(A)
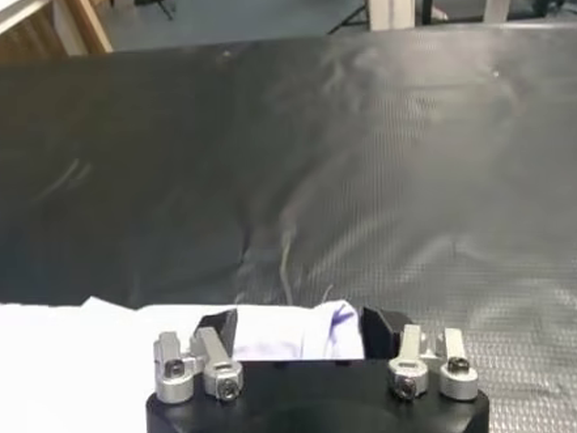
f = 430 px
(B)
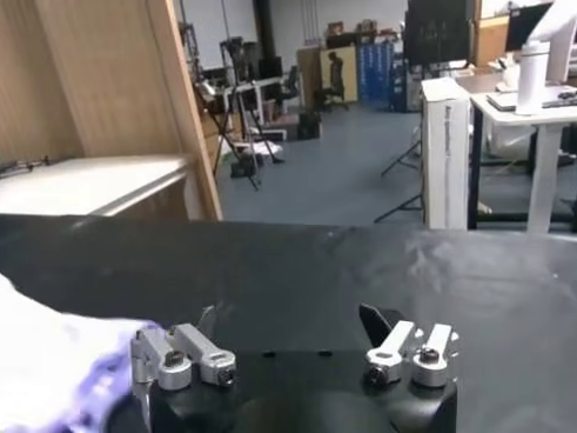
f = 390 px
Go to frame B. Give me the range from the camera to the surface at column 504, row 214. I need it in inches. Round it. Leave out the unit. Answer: 88
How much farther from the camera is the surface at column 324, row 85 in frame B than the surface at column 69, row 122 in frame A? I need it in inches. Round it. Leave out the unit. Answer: 253
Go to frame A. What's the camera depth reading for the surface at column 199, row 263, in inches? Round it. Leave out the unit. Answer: 11
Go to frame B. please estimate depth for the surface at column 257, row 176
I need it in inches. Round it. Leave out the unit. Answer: 155
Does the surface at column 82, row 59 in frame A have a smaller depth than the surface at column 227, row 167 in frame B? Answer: Yes.
